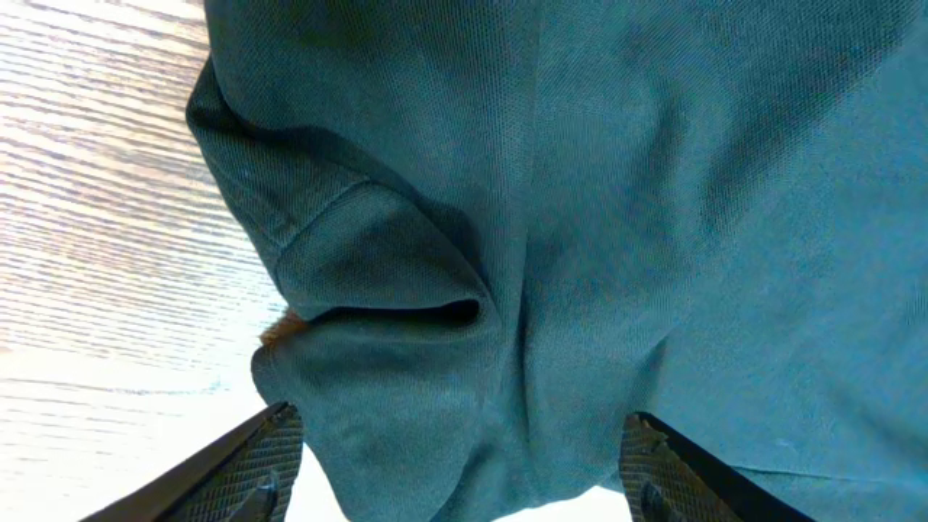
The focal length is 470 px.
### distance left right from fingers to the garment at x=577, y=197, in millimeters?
42 millimeters to the right.

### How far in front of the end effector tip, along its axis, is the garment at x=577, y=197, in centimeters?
9.6 centimeters.

